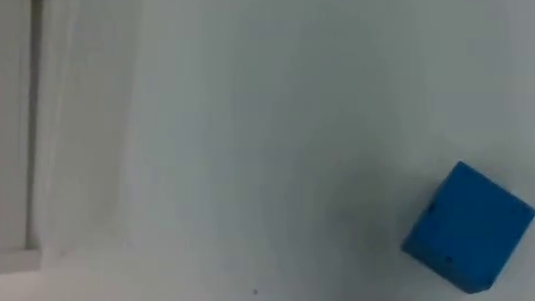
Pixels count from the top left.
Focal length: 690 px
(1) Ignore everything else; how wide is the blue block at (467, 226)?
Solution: My estimate is 5cm.
